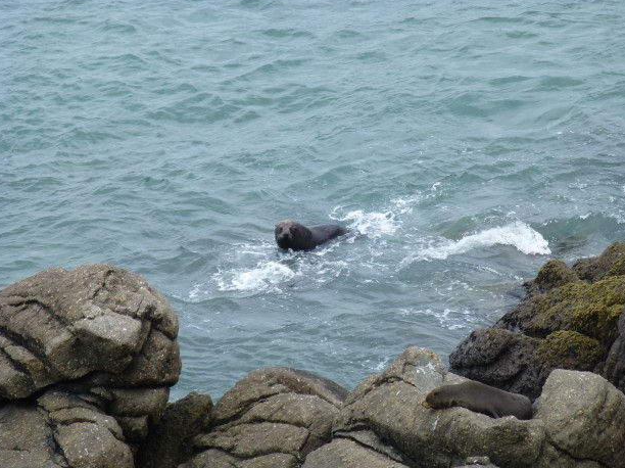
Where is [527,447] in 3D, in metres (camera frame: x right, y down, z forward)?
(1.77, 1.76, 16.56)

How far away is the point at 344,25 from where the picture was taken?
68.1 m

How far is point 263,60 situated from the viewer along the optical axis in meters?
64.4

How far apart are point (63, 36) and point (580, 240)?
38777mm

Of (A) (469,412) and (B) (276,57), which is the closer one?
(A) (469,412)

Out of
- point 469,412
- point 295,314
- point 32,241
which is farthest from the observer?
point 32,241

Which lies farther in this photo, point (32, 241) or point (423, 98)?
point (423, 98)

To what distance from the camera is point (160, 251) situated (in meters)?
40.1

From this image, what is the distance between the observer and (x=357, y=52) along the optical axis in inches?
2490

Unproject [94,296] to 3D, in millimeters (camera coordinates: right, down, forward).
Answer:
(-2122, 611, 19532)

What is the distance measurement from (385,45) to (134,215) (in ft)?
69.4

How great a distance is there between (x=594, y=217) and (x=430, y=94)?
58.0 ft

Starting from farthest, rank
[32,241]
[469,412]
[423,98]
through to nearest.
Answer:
1. [423,98]
2. [32,241]
3. [469,412]

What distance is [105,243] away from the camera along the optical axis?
4175 centimetres

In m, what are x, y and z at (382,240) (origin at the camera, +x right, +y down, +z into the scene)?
(1.37, 0.13, 39.22)

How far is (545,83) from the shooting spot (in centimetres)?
5593

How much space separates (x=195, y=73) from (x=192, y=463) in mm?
44425

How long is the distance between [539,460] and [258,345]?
1476 cm

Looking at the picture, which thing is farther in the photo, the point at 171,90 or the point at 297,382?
the point at 171,90

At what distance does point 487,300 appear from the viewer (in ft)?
106

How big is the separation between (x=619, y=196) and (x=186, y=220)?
9.51 meters

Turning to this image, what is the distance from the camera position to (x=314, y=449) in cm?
1902

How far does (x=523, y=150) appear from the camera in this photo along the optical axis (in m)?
47.2
